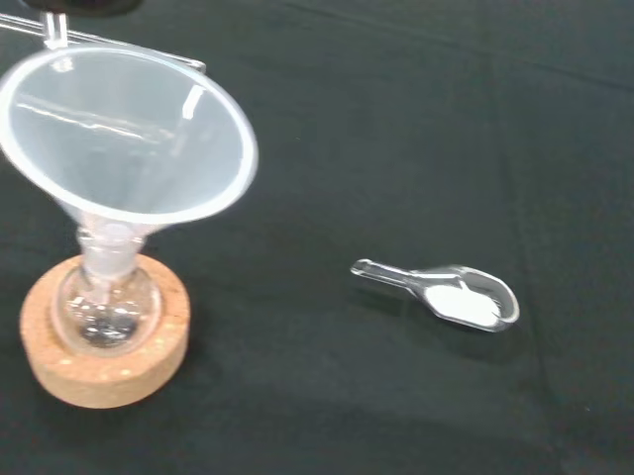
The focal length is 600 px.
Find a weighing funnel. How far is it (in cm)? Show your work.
Pixel: (452, 296)
Endpoints: (356, 263), (519, 312)
Size in pixels = √((519 − 356)² + (312 − 263)²) = 170 px
Actual size ≈ 10.6 cm
Depth = focal length × actual size ÷ size in pixels = 600 × 10.6 ÷ 170 = 37.4 cm
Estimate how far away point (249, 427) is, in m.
0.310
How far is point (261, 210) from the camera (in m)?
0.408
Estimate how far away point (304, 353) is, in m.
0.345
